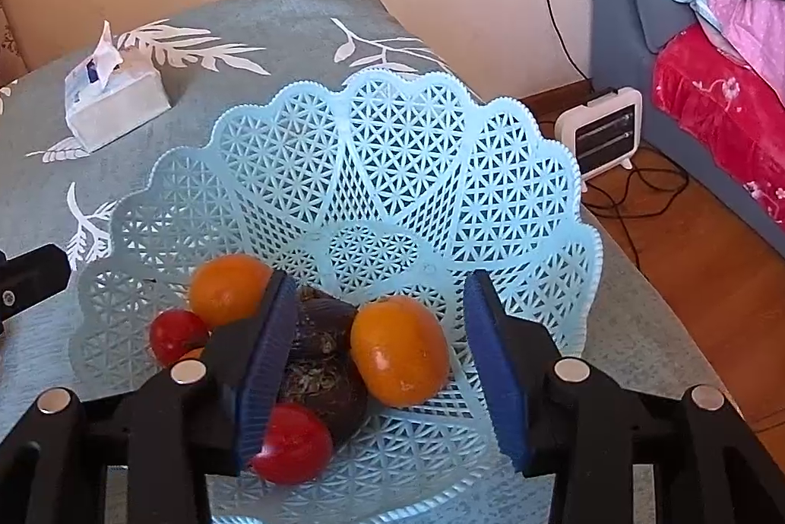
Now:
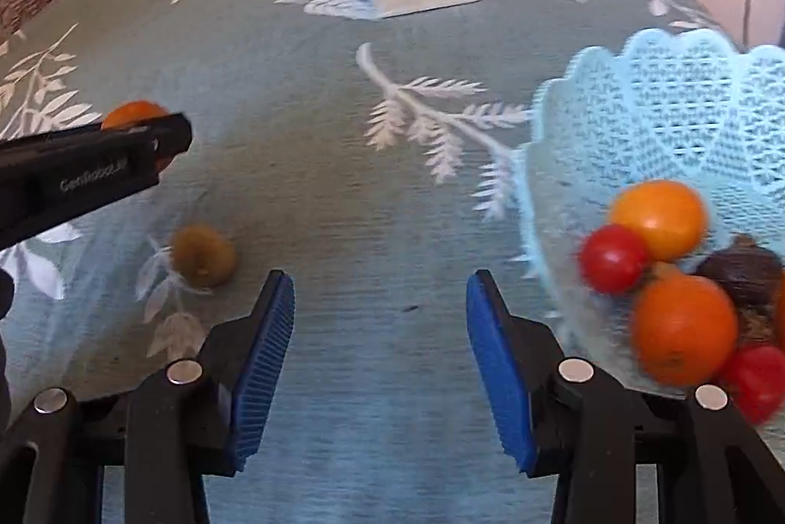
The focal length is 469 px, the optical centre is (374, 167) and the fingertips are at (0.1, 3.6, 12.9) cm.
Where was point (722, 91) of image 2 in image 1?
[329, 135]
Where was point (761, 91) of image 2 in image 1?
[373, 119]
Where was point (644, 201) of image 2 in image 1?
[205, 281]
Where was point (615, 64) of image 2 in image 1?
[202, 154]
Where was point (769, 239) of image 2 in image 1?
[397, 272]
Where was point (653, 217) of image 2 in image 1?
[218, 293]
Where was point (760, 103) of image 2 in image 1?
[374, 131]
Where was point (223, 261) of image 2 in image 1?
out of view
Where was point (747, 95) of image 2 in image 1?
[358, 128]
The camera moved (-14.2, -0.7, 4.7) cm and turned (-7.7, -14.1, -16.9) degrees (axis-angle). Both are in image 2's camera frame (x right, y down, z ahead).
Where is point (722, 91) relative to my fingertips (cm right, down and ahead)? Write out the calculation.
In image 1: (329, 135)
Lens distortion: too large to triangulate
Estimated depth ~ 20.1 cm
Right of the camera ~ 18.9 cm
Down from the camera ~ -4.1 cm
Offset = (right, down, depth) - fingertips = (18.9, -4.1, 20.1) - (0.1, 3.6, 12.9) = (18.8, -7.7, 7.2) cm
Between the fingers? no
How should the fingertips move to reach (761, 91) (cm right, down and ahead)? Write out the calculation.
In image 1: (373, 119)
Lens distortion: too large to triangulate
Estimated depth ~ 18.8 cm
Right of the camera ~ 21.1 cm
Down from the camera ~ -4.1 cm
Offset = (right, down, depth) - fingertips = (21.1, -4.1, 18.8) - (0.1, 3.6, 12.9) = (21.0, -7.7, 5.9) cm
Between the fingers? no
